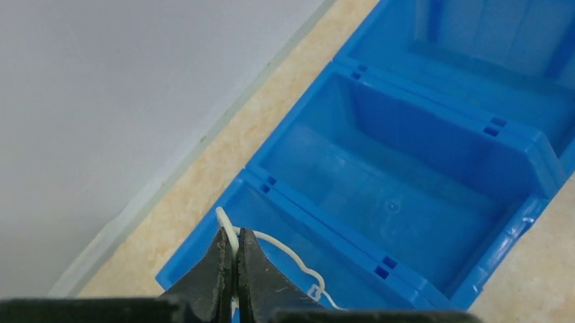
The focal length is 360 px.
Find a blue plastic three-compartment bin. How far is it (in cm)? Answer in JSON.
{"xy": [412, 165], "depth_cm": 42.2}
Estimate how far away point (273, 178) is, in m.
0.365
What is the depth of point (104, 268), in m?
0.552
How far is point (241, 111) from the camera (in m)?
0.560
